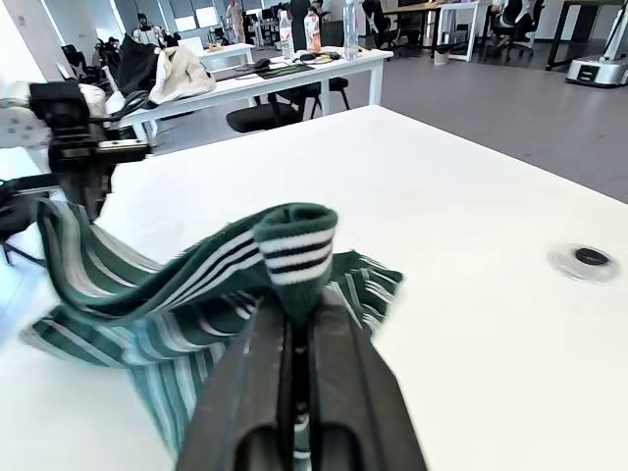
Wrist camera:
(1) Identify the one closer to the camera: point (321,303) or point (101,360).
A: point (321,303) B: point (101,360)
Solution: A
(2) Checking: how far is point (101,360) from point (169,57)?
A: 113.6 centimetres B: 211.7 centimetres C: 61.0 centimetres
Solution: A
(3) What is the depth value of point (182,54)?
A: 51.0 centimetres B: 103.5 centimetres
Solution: B
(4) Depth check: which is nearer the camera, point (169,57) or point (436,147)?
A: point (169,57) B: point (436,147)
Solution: B
